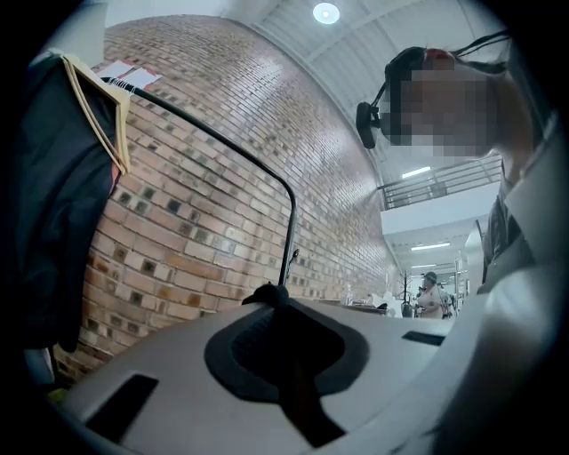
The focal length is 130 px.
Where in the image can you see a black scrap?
(266, 292)

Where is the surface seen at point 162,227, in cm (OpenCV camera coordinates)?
(-45.7, 0.8, 40.0)

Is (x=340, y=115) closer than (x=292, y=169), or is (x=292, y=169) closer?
(x=292, y=169)

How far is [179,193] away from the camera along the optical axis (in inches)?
18.00

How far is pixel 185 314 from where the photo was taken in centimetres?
38.8

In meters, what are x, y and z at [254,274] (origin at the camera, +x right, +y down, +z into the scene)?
(-0.146, 0.236, 0.622)

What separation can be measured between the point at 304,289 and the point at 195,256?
668 mm

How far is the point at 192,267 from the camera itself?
0.451 m

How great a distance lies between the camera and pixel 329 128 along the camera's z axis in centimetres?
183.5

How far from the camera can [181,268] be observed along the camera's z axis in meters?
0.423

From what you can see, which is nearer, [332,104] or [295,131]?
[295,131]

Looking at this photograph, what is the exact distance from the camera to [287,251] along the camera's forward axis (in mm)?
479

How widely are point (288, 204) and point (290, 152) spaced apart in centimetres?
46.5

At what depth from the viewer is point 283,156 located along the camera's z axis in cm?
92.0

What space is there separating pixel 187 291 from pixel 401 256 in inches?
244.52

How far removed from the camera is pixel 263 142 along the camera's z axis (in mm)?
817

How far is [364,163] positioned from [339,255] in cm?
310.4

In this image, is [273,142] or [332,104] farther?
[332,104]
